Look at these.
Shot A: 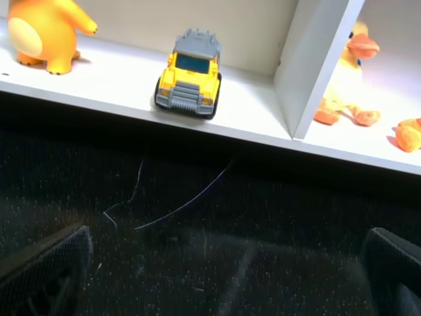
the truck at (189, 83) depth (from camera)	10.3 inches
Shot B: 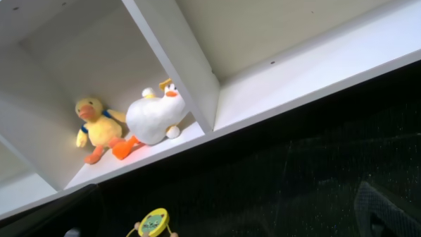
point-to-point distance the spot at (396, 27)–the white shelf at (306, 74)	5.4 inches
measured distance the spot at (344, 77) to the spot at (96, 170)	16.8 inches
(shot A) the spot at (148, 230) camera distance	11.2 inches
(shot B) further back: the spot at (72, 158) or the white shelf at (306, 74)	The spot at (72, 158)
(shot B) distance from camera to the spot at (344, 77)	10.7 inches
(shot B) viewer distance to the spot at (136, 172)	21.1 inches
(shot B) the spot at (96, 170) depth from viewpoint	16.8 inches
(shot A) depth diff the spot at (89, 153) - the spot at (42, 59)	1.9 inches
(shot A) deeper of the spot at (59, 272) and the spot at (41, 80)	The spot at (41, 80)
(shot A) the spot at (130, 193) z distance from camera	12.7 inches
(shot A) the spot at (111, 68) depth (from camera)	14.0 inches
